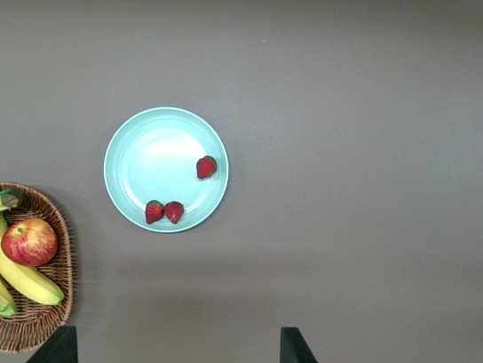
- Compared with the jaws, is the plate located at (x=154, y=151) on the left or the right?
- left
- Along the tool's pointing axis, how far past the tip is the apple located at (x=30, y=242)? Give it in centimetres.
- 34.4 centimetres
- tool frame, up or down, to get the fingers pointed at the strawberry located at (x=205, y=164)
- up
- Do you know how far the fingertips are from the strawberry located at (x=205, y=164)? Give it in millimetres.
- 390 millimetres
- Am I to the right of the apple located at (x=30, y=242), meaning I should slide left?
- yes
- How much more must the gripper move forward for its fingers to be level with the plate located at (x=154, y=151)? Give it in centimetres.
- 40.8 centimetres
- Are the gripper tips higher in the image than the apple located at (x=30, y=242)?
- no
